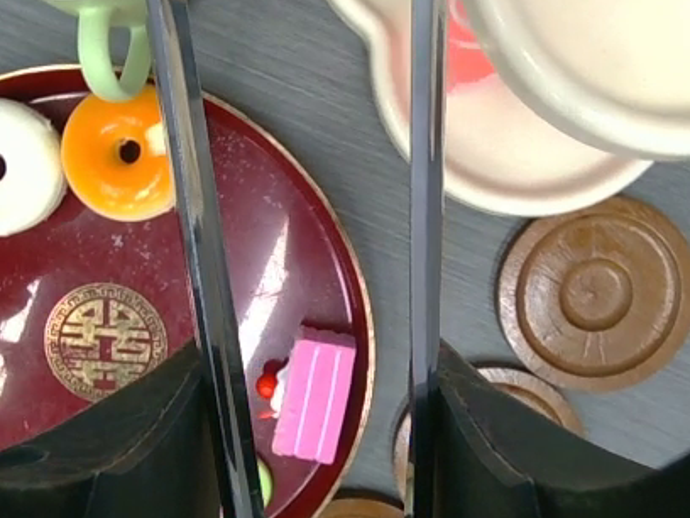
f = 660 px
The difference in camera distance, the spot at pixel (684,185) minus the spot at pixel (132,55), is five centimetres.
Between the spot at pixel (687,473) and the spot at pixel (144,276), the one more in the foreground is the spot at pixel (687,473).
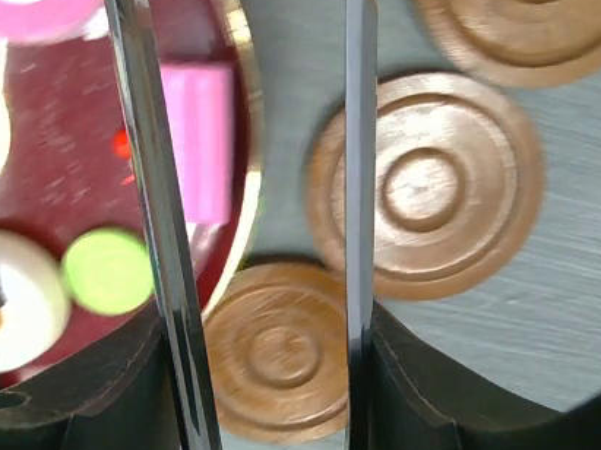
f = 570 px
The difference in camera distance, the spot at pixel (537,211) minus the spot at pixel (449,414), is twenty centimetres.
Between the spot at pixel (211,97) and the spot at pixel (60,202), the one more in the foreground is the spot at pixel (211,97).
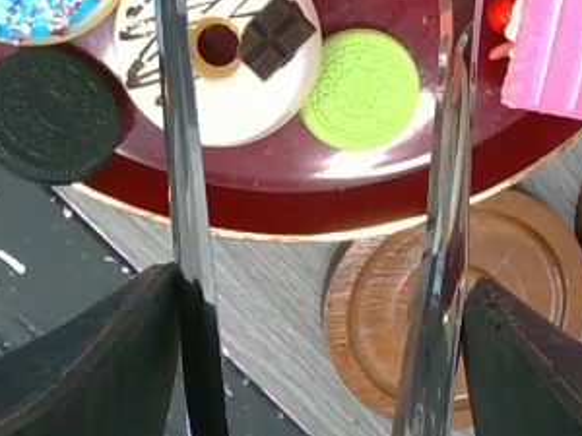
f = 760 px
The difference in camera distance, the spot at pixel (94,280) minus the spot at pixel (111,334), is nineteen centimetres.
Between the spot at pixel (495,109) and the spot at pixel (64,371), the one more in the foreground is the spot at pixel (64,371).
